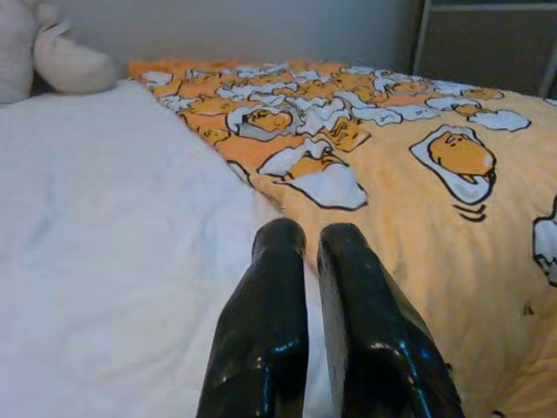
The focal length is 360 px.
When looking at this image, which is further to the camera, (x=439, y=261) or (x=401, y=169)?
(x=401, y=169)

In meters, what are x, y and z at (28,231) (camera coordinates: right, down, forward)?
(-0.307, 0.026, 0.426)

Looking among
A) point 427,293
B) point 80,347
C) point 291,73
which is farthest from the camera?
point 291,73

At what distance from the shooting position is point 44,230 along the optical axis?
0.43 m

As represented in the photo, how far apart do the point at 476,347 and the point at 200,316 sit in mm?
301

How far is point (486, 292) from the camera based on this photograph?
39.6 cm

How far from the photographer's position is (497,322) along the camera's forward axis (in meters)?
0.41

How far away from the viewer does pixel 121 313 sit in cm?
31.9

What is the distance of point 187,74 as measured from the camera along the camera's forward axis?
1131 millimetres

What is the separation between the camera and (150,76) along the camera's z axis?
1.11m

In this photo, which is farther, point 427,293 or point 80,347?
point 427,293

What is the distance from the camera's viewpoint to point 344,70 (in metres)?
1.19

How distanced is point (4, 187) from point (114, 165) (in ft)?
0.51

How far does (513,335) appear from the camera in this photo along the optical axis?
16.84 inches

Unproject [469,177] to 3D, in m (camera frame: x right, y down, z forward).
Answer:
(0.272, -0.047, 0.513)

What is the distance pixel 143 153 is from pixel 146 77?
59.0 cm

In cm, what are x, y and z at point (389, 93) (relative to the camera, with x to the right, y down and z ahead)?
(28.3, -30.7, 93.5)

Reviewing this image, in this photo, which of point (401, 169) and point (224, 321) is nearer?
point (224, 321)

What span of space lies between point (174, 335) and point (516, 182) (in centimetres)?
49.9

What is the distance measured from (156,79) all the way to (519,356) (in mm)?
1100

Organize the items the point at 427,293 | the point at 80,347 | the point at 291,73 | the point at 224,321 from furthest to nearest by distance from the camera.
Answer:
1. the point at 291,73
2. the point at 427,293
3. the point at 80,347
4. the point at 224,321

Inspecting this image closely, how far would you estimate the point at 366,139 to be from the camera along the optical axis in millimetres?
618
